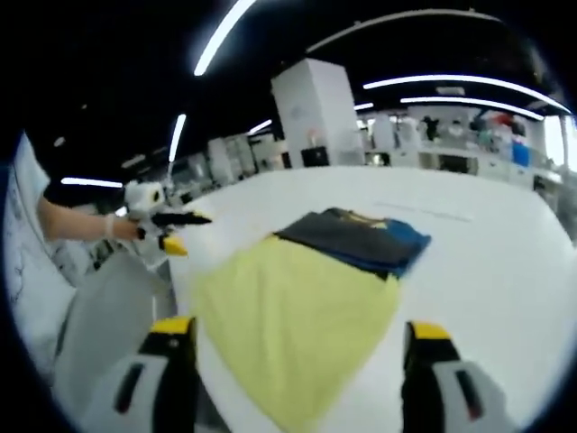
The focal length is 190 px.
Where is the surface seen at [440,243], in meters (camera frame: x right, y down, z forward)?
(0.274, 0.018, 0.286)

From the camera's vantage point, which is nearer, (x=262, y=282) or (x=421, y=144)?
(x=262, y=282)

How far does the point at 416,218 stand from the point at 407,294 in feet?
0.828

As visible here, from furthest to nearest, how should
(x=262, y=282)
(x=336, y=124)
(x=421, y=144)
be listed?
(x=336, y=124) → (x=421, y=144) → (x=262, y=282)

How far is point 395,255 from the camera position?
0.275m

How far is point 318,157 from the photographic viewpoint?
261.0cm

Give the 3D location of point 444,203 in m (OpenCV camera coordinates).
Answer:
(0.432, -0.088, 0.424)

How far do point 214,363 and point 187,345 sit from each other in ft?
0.513

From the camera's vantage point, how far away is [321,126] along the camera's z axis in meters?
2.520

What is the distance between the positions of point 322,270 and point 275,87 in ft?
11.934

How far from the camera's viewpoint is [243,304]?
0.889 feet

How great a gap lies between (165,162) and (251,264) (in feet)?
19.173

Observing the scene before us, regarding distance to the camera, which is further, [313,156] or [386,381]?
[313,156]

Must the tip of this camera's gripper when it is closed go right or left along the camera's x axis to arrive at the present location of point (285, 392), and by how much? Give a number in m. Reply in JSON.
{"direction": "left", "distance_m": 0.023}

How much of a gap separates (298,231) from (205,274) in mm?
238

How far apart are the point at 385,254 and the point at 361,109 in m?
6.254

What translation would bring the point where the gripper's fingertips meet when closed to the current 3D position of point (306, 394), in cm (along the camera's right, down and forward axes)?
(-0.3, 10.0, 0.5)

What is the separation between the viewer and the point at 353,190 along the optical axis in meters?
0.678

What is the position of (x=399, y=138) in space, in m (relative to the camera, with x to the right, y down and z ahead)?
(1.326, -1.232, 1.961)

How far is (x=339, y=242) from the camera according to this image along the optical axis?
14.15 inches

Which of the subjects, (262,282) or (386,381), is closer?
(386,381)

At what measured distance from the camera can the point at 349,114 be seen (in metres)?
2.712

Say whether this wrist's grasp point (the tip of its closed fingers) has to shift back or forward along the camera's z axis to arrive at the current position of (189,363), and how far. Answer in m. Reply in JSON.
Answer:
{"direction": "back", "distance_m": 0.061}

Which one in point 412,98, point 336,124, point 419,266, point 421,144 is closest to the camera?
point 419,266

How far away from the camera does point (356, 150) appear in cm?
247.1

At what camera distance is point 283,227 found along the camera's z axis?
50.8cm

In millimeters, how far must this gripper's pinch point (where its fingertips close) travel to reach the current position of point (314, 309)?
118
